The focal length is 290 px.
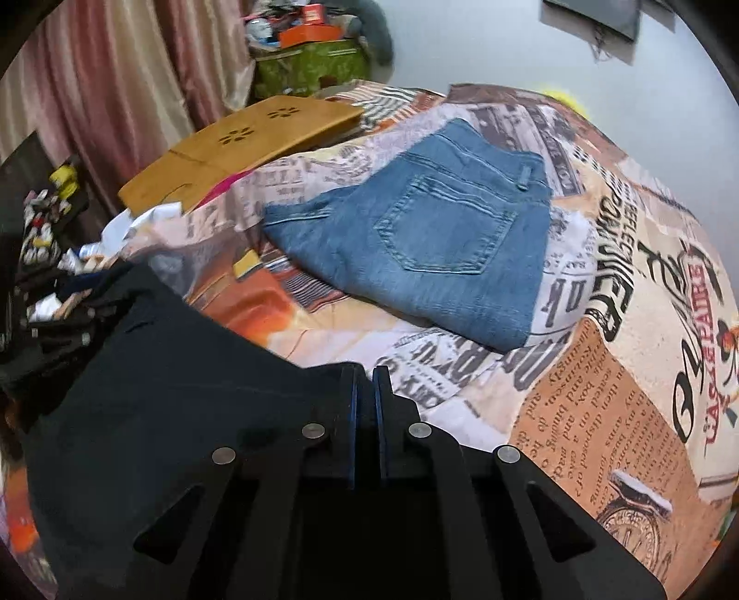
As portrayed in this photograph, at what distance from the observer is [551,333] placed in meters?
0.16

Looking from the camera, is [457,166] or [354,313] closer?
[354,313]

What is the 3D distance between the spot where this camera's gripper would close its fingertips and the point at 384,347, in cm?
5.6

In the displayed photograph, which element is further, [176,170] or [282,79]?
[282,79]

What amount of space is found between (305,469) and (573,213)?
0.38 m

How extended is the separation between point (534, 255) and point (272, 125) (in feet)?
1.83

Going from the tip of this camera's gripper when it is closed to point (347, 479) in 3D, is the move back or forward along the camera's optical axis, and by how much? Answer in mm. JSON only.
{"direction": "back", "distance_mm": 70}

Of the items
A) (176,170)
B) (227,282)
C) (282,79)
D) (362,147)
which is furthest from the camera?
(282,79)

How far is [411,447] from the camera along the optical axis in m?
0.07

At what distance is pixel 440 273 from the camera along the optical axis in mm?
210

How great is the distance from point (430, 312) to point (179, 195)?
0.44 m

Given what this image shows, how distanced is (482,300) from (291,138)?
1.508ft

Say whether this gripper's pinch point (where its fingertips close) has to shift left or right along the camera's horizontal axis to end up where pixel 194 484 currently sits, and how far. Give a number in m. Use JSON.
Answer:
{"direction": "left", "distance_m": 0.042}

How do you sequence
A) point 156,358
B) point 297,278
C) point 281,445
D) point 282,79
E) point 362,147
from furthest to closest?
1. point 282,79
2. point 362,147
3. point 297,278
4. point 156,358
5. point 281,445

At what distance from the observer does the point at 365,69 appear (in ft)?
3.71

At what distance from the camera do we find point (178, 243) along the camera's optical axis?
0.740 ft

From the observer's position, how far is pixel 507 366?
0.14 m

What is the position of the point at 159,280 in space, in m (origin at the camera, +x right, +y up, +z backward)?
(-0.169, 0.022, -0.193)

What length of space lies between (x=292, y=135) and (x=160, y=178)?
279 millimetres

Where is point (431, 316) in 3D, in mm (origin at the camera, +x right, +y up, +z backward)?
(49, -7, -193)

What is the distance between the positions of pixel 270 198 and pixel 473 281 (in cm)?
20.2

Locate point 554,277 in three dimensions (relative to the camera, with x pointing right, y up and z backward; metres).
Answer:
(0.166, 0.025, -0.203)

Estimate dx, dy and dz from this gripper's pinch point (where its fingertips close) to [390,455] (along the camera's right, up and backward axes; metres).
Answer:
(0.007, -0.003, 0.061)

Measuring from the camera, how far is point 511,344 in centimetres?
16.1

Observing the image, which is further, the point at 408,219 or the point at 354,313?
the point at 408,219

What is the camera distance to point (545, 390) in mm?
137

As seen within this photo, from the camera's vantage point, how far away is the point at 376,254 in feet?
0.77
